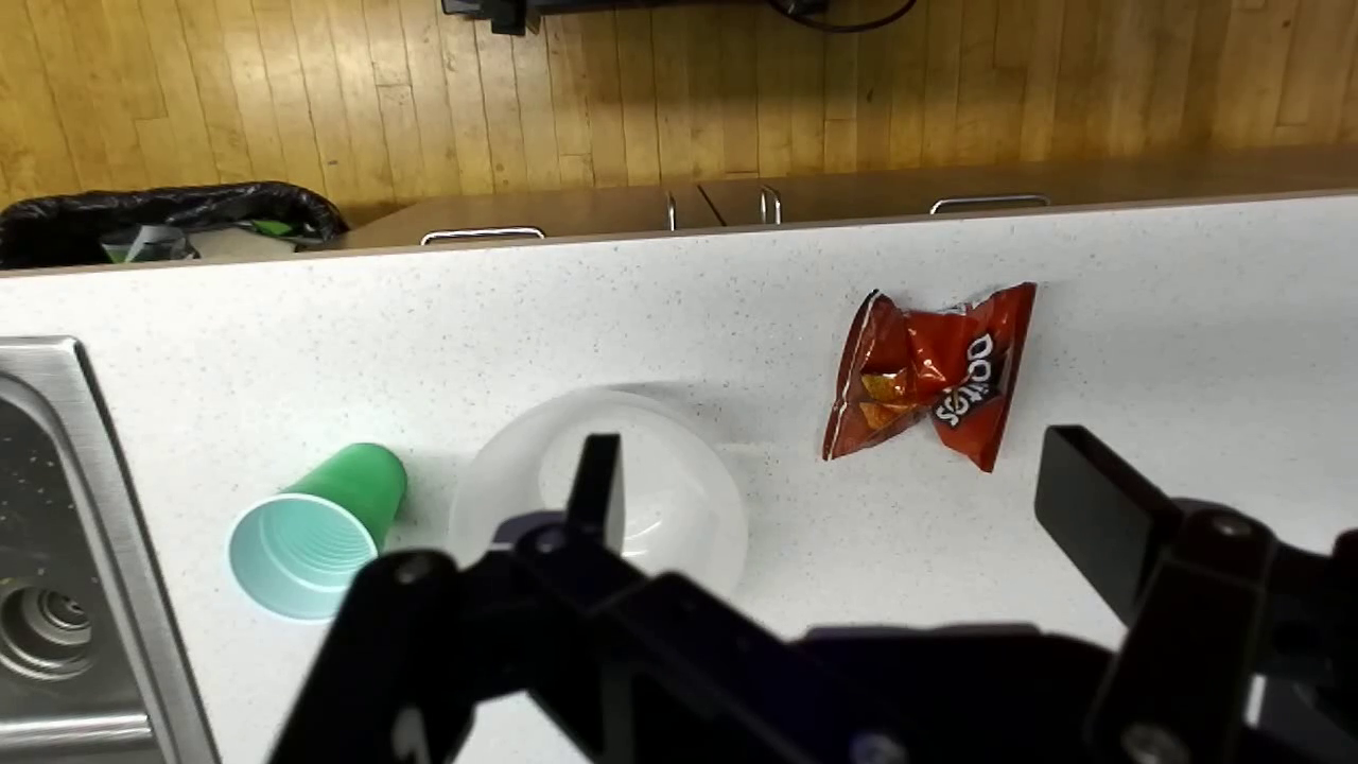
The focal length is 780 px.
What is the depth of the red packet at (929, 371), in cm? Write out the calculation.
Real span ≈ 11.2 cm
Edge pixels: (843, 353), (1012, 388)
Span in pixels = √((1012 - 843)² + (388 - 353)²) = 173 px
Distance from the camera = focal length · real span / span in pixels = 780 · 11.2 / 173 = 50.5 cm
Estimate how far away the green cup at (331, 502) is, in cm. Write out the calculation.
Real span ≈ 12.7 cm
Edge pixels: (259, 604), (373, 445)
Span in pixels = √((373 - 259)² + (604 - 445)²) = 196 px
Distance from the camera = focal length · real span / span in pixels = 780 · 12.7 / 196 = 50.5 cm
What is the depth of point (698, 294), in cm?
55.6
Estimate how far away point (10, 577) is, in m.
0.61
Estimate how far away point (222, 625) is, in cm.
63.3
